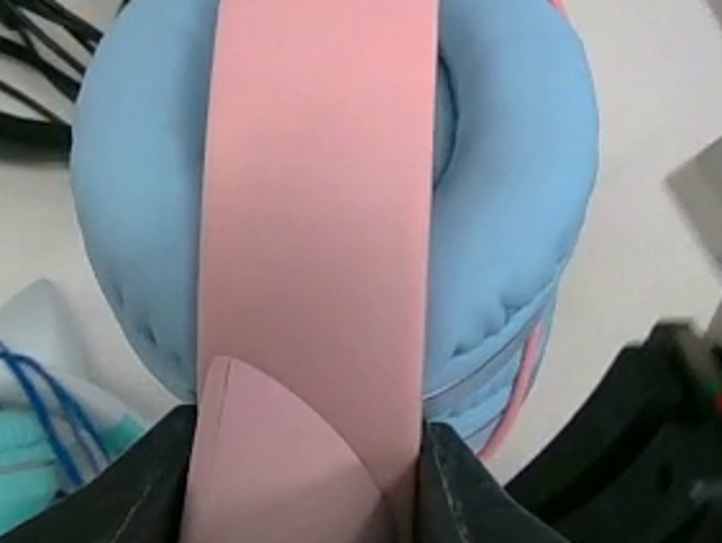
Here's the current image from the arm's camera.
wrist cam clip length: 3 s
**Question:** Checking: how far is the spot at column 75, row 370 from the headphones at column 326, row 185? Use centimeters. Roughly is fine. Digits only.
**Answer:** 26

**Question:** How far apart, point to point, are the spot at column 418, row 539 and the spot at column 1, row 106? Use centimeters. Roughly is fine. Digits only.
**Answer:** 34

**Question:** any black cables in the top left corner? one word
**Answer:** Yes

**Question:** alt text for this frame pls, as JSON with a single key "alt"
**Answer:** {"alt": "Close-up of headphones with a pink headband and light blue ear cushions above a pale surface, between black gripper fingers"}

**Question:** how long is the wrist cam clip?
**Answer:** 3 s

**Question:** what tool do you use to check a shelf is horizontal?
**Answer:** a spirit level

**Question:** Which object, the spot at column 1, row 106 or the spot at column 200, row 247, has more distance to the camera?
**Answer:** spot at column 1, row 106

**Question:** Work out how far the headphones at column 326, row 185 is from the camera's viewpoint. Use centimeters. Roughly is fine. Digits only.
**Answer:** 12

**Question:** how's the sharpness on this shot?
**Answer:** soft, slightly blurry

